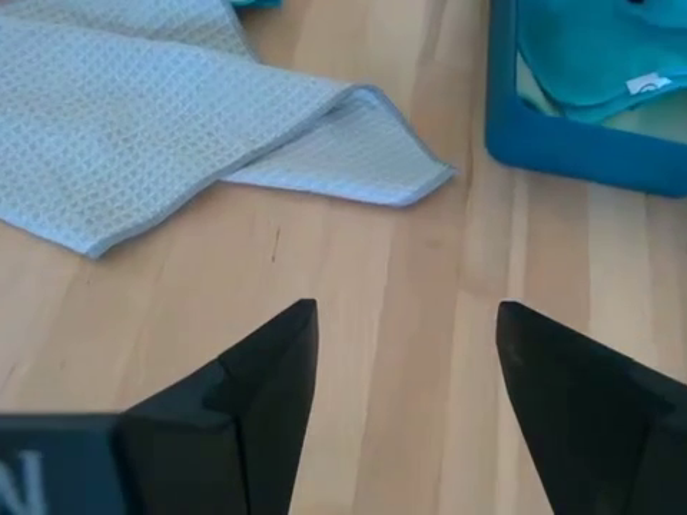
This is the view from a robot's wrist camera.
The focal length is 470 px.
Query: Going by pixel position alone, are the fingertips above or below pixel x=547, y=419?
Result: above
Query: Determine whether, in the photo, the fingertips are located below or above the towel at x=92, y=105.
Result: below
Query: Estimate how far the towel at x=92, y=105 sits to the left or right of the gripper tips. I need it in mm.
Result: left: 190 mm
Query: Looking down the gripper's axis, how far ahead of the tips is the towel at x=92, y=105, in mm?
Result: approx. 229 mm
